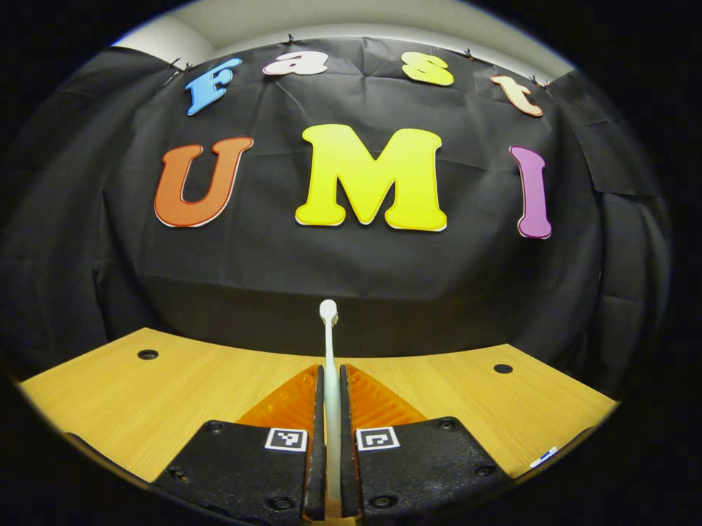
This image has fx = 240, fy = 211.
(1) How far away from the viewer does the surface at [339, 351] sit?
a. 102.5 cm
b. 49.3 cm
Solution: b
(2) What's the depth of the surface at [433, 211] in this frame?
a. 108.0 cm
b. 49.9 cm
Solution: b
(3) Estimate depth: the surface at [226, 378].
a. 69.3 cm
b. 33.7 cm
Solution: b
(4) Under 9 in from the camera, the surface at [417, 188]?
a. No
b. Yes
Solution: a
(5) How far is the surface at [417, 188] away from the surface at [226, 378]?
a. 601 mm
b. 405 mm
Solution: a
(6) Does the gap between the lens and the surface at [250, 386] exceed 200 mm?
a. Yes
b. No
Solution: a
